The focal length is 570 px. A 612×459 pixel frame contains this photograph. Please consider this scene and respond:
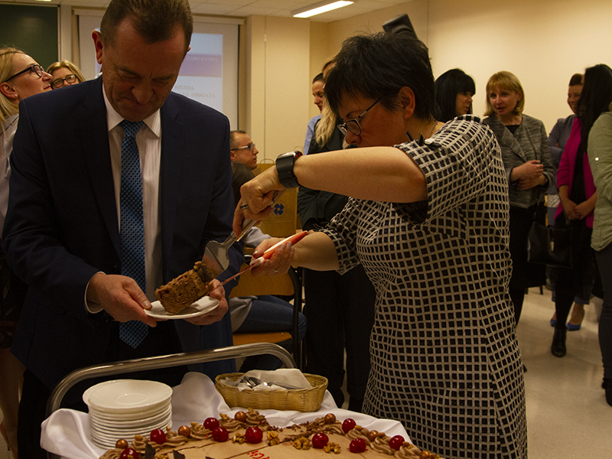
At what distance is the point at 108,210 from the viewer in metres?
1.40

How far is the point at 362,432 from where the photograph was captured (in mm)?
1180

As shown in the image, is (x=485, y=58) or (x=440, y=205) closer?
(x=440, y=205)

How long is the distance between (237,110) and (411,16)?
11.0 feet

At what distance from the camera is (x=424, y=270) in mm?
1273

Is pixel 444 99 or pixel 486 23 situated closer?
pixel 444 99

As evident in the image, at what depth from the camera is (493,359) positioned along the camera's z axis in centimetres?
129

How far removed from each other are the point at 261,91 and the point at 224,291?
8.44 m

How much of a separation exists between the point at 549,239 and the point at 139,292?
120 inches

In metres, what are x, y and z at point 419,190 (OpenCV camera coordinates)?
(0.21, -0.07, 1.05)

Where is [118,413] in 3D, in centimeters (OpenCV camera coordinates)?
(-38, 37, 114)

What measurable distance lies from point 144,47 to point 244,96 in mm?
8883

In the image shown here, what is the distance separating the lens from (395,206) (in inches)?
44.9

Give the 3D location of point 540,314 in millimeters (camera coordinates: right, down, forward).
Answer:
(2148, 774, 5163)

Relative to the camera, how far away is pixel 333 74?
1.34 metres

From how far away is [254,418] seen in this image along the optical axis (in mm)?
1230

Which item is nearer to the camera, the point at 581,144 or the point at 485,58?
the point at 581,144

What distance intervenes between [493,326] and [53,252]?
1045 mm

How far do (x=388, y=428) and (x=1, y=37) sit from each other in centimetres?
930

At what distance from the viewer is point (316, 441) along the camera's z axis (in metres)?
1.13

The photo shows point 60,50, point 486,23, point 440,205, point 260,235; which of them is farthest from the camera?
point 60,50

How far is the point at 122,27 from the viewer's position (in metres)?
1.29

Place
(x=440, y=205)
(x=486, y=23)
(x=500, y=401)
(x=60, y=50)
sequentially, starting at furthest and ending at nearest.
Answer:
(x=60, y=50) → (x=486, y=23) → (x=500, y=401) → (x=440, y=205)
